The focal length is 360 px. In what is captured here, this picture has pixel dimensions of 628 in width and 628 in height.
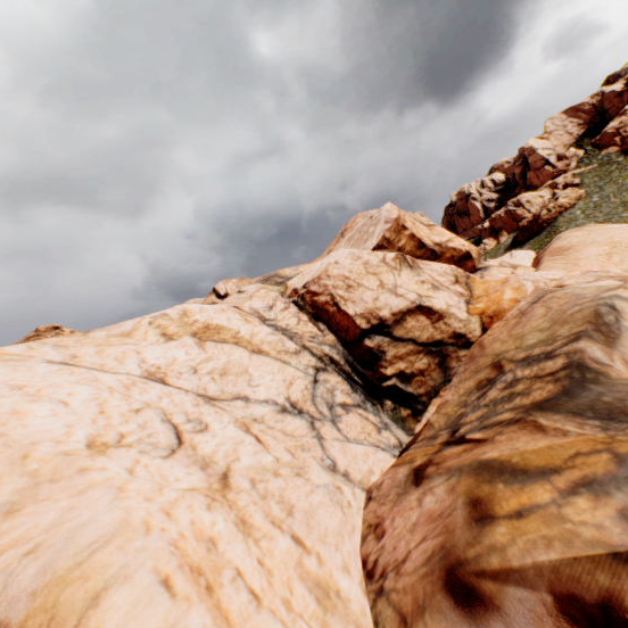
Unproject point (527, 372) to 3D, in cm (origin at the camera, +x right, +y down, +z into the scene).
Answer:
(554, 151, 963)

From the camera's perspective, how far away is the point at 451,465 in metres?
7.33

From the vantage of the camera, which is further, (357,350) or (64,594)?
(357,350)

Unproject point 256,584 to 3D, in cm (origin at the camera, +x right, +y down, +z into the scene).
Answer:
(-87, 404, 556)

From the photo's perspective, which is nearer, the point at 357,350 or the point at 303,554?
the point at 303,554

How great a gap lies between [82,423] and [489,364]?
10.9m

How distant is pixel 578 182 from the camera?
6338 cm

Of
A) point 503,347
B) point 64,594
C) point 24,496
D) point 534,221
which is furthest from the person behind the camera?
point 534,221

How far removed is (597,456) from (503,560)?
2.13 m

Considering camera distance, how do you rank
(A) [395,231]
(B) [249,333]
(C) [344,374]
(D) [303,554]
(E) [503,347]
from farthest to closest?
(A) [395,231] > (C) [344,374] > (B) [249,333] > (E) [503,347] > (D) [303,554]

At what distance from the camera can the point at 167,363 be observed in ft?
38.9

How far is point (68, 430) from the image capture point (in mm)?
7205

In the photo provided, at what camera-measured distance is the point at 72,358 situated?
33.8 ft

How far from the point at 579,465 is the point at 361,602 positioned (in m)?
4.19

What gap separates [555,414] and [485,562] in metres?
3.35

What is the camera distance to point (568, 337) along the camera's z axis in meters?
9.49

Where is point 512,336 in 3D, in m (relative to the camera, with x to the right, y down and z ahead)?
(6.21, 0.69, 11.57)

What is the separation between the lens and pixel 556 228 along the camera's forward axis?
57.1 m

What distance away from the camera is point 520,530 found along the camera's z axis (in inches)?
208

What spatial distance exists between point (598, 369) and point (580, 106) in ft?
292

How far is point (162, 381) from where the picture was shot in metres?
10.7

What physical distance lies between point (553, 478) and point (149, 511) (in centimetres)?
634

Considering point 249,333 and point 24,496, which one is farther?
point 249,333
